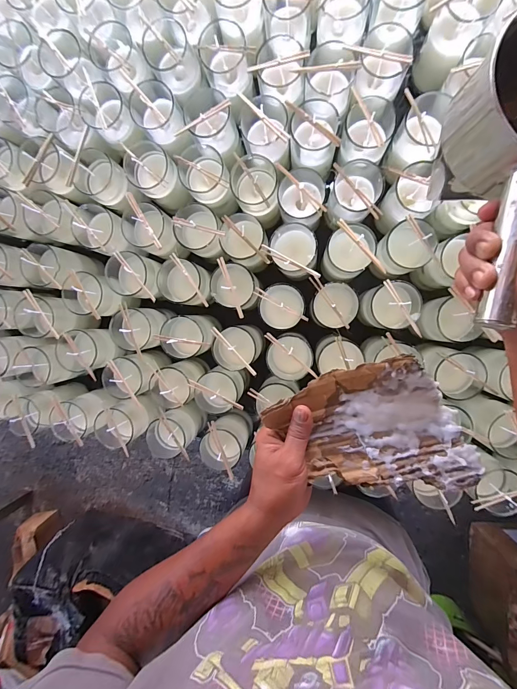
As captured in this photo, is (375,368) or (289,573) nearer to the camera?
(375,368)

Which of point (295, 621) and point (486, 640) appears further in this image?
point (486, 640)

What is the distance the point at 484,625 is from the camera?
1.168 meters

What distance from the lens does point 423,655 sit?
295 millimetres

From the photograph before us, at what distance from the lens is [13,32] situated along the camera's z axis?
49.3 cm

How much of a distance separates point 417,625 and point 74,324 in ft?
2.012

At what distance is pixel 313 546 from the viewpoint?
39.2cm

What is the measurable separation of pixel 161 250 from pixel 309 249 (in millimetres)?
221

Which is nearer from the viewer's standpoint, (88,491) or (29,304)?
(29,304)

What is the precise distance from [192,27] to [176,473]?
139.6cm

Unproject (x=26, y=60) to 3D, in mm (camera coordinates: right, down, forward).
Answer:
(-361, -442, 499)

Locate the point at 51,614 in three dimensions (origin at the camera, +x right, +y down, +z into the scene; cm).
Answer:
(-68.6, 89.8, 106.6)

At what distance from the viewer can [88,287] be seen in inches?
21.22

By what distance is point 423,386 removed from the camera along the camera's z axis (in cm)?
30.7

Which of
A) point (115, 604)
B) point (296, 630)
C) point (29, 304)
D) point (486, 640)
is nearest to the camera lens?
point (296, 630)

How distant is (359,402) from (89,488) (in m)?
1.502

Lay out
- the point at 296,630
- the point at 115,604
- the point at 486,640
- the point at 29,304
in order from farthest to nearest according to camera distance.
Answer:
1. the point at 486,640
2. the point at 29,304
3. the point at 115,604
4. the point at 296,630

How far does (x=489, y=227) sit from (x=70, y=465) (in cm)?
167.0

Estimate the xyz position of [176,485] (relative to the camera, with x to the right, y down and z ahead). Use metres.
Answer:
(-0.352, 0.609, 1.386)

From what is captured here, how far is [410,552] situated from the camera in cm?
51.9

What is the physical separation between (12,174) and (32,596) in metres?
1.262

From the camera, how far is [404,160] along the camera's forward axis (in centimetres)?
47.5

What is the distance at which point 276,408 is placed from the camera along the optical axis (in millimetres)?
332
